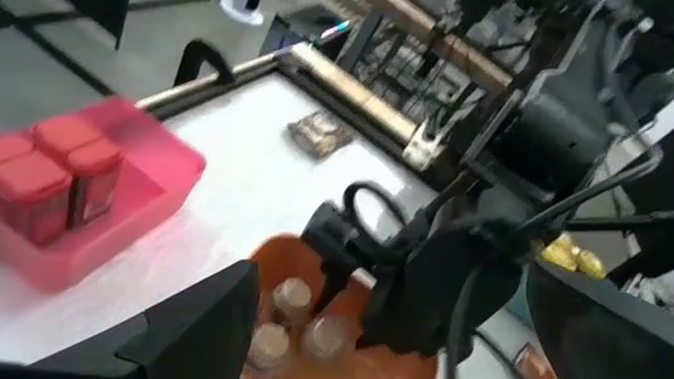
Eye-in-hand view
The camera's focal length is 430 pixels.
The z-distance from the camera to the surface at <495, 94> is 61.2 in.
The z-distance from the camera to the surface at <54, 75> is 68.7 in.
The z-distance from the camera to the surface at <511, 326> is 23.7 in.
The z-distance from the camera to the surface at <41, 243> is 14.5 in.
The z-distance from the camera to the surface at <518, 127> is 10.6 in.
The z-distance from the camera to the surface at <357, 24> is 84.3 in.
